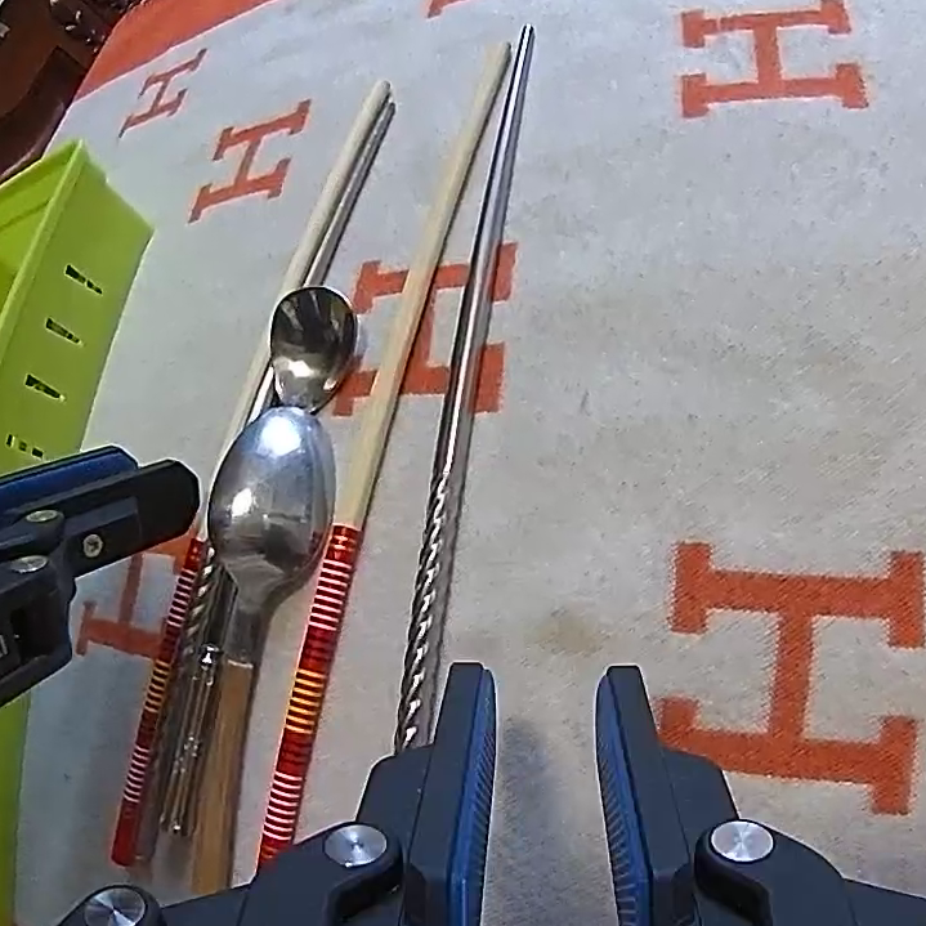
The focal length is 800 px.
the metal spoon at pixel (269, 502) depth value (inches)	7.0
